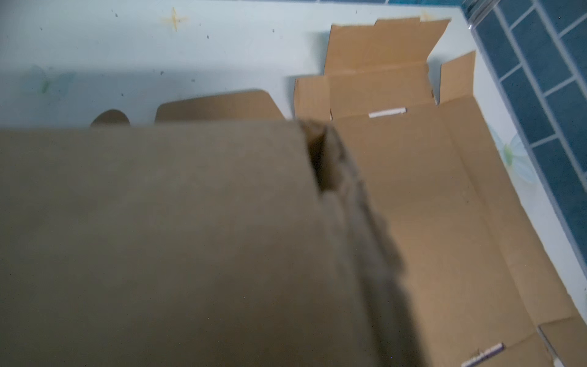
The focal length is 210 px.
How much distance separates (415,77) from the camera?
284 mm

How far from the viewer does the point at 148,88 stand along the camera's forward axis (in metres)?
0.229

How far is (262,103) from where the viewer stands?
0.756ft

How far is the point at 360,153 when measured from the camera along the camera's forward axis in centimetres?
25.0

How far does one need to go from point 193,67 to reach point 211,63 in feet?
0.066

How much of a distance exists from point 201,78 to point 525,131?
1.713 ft

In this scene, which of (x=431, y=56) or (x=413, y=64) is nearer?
(x=413, y=64)

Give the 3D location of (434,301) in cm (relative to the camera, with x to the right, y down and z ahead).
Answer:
(14.4, 10.8, 21.9)

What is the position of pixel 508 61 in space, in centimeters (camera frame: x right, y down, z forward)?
(37.5, -22.0, 37.1)

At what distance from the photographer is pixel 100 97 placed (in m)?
0.218

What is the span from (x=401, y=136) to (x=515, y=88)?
11.33 inches

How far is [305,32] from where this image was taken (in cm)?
28.8

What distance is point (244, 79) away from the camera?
252mm

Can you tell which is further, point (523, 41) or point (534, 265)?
point (523, 41)

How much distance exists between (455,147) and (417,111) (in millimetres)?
66

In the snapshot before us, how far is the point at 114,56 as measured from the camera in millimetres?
232

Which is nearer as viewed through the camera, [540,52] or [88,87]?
[88,87]

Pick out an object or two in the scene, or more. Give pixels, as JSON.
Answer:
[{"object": "blurred cardboard", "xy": [159, 222]}]
